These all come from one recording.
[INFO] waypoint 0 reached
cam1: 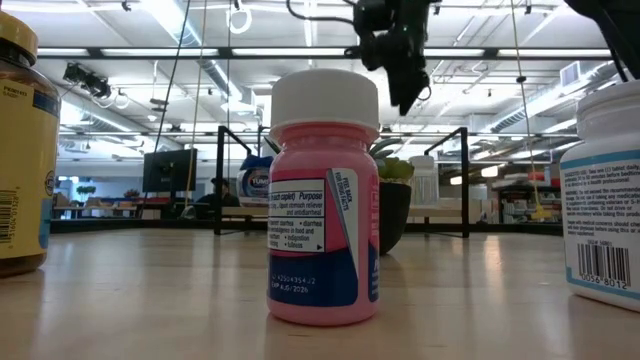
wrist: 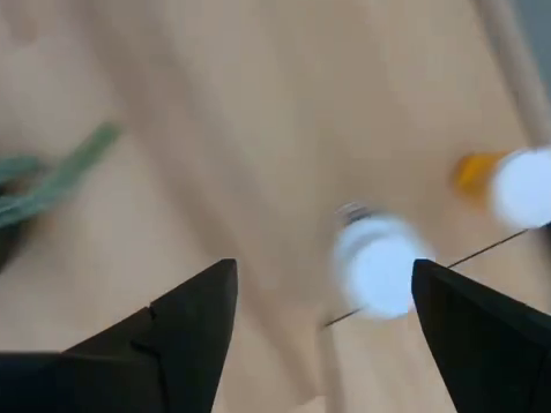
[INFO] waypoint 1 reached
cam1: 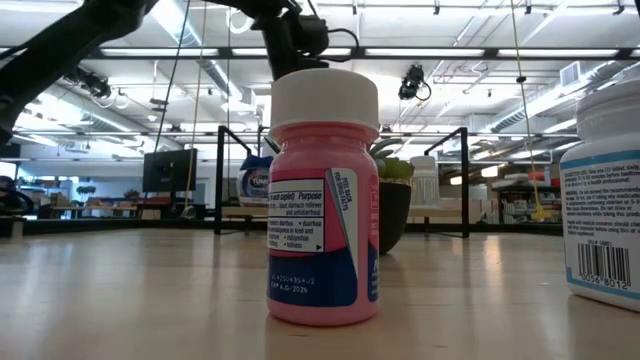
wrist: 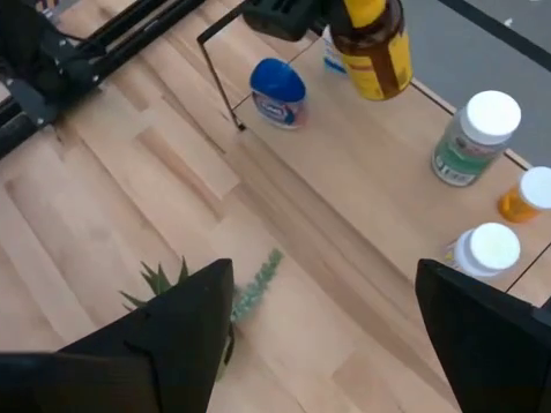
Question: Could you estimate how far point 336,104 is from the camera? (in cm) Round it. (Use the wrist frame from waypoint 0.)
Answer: 27 cm.

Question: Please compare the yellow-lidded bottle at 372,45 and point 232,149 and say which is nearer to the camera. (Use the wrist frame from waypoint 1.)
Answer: The yellow-lidded bottle at 372,45.

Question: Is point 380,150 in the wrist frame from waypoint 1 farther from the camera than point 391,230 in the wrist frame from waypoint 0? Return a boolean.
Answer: True

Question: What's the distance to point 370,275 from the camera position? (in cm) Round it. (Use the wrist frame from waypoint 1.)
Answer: 47 cm.

